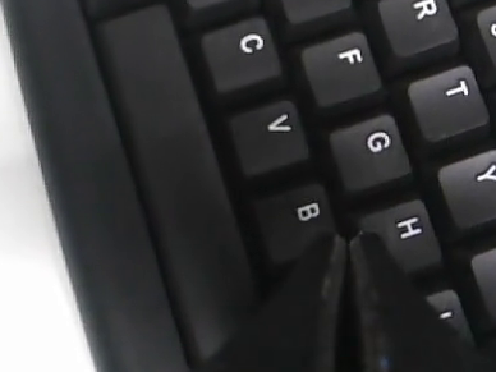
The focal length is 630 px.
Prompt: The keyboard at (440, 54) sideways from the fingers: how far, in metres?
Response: right: 0.021 m

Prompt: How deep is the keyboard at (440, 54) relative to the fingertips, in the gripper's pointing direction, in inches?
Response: 1.3 in

